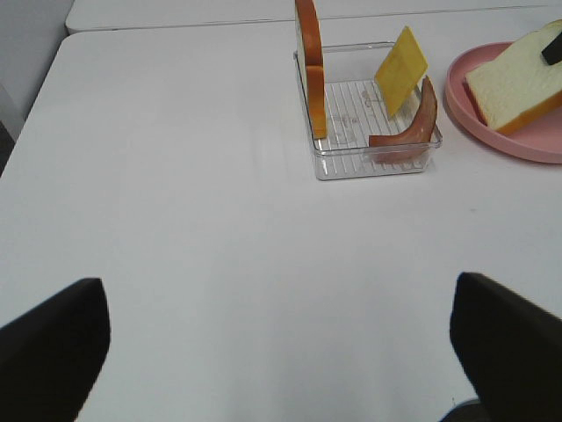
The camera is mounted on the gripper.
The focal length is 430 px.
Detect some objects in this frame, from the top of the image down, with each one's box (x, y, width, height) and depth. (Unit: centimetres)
1. yellow cheese slice: [375, 26, 53, 92]; 53.2 cm
2. pink plate: [445, 42, 117, 122]; 50.3 cm

